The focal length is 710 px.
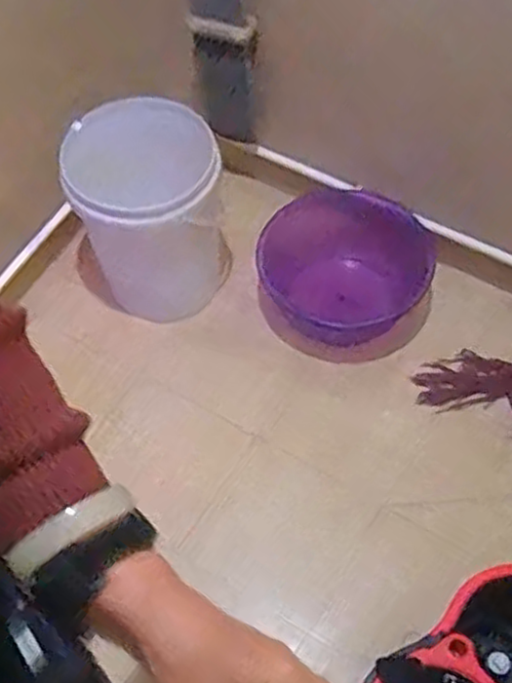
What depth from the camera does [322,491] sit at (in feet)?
4.602

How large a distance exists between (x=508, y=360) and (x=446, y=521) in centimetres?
42.5

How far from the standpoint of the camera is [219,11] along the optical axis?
63.68 inches

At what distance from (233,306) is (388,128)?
0.501 meters

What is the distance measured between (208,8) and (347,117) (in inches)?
14.18

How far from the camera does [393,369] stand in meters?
1.574

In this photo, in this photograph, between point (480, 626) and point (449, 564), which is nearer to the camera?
point (480, 626)

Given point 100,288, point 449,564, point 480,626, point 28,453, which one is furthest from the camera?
point 100,288

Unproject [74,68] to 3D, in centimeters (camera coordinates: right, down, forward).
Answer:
(-40.7, -59.5, 175.6)

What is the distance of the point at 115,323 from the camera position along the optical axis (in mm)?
1663

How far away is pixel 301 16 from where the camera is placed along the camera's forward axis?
1.587m

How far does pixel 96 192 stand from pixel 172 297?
0.918ft

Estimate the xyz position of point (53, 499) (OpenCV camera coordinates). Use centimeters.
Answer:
(-10.7, 8.3, 36.6)

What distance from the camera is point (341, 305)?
65.97 inches

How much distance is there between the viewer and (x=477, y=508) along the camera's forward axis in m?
1.362

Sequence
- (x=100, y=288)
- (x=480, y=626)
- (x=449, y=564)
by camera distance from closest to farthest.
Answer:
(x=480, y=626)
(x=449, y=564)
(x=100, y=288)

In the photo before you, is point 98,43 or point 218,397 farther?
point 98,43

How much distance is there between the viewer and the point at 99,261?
1655 mm

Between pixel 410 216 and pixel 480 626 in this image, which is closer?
pixel 480 626

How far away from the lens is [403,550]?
4.347 ft

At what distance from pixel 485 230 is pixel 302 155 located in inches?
17.91

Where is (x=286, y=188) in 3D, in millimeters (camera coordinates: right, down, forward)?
(74, -354, 1805)

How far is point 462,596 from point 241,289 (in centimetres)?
91.4
